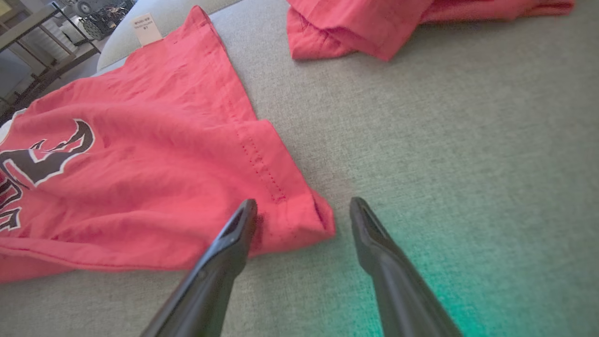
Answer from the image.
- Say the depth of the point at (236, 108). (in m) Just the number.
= 0.149
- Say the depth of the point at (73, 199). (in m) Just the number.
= 0.144
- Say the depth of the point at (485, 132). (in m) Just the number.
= 0.101
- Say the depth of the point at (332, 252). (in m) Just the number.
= 0.099
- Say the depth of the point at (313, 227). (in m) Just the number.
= 0.094
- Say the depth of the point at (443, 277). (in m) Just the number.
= 0.085
